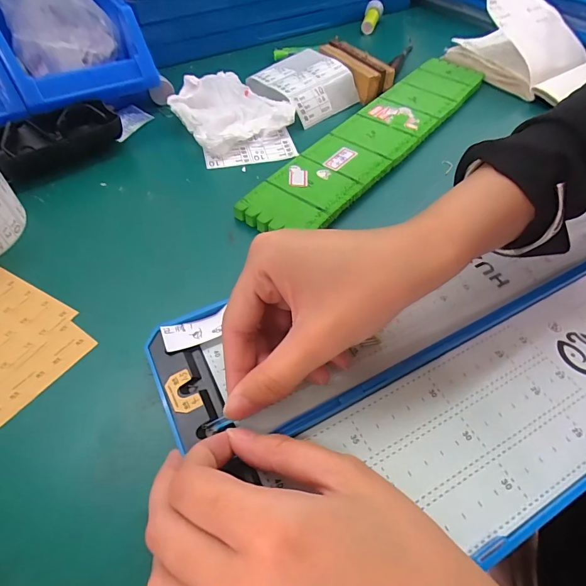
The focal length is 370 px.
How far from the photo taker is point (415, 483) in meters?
0.177

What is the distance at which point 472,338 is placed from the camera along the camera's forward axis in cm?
22.5

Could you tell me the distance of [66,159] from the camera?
31.7 cm

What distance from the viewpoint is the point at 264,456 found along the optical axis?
0.162 metres

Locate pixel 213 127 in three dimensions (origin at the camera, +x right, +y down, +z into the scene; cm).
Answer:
(-7.6, -15.7, 35.5)

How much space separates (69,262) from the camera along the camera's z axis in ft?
1.007

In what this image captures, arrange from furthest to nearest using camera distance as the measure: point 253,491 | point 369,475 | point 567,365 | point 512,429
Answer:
point 567,365, point 512,429, point 369,475, point 253,491

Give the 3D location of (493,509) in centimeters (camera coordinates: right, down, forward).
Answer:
(9.2, 9.9, 17.1)

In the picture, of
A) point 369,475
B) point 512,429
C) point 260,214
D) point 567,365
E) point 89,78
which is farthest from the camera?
point 89,78

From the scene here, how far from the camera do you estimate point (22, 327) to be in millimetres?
231

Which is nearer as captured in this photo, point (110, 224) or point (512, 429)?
point (512, 429)

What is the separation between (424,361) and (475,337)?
0.124 feet

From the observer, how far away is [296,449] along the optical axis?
0.162 m

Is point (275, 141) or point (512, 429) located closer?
point (512, 429)

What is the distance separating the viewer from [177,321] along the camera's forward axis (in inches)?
8.78

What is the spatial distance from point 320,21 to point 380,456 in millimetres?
584

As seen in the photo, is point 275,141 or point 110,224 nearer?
point 110,224

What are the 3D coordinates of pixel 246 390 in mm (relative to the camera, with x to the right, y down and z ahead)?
(-22, 46, 177)

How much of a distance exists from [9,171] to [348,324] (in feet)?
0.979

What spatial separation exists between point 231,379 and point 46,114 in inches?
12.44

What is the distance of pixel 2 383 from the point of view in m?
0.209

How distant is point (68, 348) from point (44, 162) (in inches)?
7.04

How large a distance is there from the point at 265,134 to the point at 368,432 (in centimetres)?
29.0
